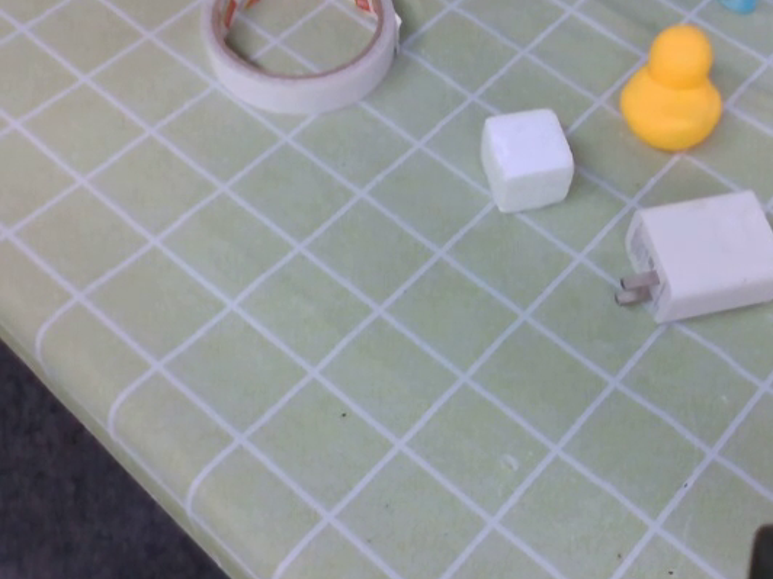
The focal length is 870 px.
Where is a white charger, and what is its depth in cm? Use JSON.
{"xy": [708, 256], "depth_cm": 36.9}
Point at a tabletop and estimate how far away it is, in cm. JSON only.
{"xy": [438, 423], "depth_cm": 36.1}
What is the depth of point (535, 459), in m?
0.35
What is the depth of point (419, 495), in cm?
34.7
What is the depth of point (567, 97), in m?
0.45
